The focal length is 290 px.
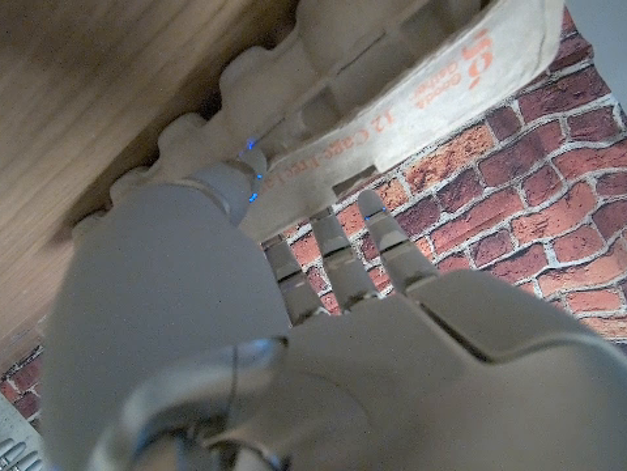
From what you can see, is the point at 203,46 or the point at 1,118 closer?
the point at 1,118

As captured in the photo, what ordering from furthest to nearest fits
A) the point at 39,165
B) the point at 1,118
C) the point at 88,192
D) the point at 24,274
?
1. the point at 24,274
2. the point at 88,192
3. the point at 39,165
4. the point at 1,118

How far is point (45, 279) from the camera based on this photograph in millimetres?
239

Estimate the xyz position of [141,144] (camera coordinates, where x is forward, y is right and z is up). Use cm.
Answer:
(15.1, -9.5, 4.6)

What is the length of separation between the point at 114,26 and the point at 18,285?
24.0 centimetres

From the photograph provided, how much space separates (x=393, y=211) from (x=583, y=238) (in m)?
0.39

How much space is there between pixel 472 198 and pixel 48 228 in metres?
0.72

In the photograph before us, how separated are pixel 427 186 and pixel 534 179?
0.21 meters

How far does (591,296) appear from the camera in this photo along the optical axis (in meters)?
0.72

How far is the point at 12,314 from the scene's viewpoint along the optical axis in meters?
0.27

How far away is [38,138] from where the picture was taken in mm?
94

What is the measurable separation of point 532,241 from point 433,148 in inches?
11.32

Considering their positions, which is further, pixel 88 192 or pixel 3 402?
pixel 3 402

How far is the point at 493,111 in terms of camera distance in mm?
650

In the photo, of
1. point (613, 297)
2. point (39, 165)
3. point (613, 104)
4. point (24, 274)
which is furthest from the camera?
point (613, 297)

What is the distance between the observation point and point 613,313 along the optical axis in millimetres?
731

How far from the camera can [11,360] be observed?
0.58 metres

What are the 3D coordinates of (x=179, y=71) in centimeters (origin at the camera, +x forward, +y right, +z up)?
(12.1, -5.8, 6.5)

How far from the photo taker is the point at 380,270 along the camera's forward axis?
27.42 inches

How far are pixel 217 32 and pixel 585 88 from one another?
0.76 meters

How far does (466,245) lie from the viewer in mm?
699

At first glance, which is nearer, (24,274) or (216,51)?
(216,51)

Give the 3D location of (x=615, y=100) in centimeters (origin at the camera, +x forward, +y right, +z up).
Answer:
(62.7, 55.6, 23.1)
